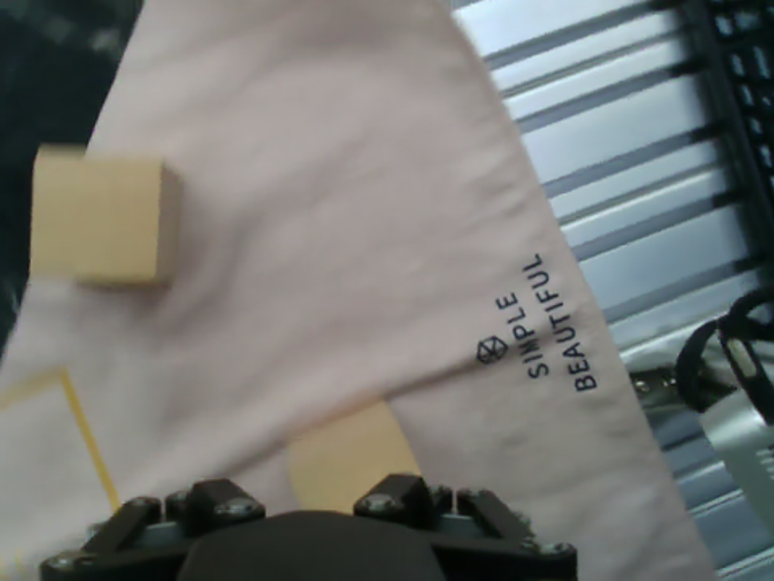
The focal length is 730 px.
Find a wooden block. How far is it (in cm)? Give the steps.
Pixel: (104, 199)
Opposite edges: (101, 283), (108, 159)
Apparent span = sqrt((108 - 101)**2 + (283 - 159)**2) = 124 px
Real span ~ 6.0 cm
Depth = focal length * real span / apparent span = 730 * 6.0 / 124 = 35.3 cm
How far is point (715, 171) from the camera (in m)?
0.420
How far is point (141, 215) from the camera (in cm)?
35.4
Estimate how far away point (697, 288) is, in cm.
42.2
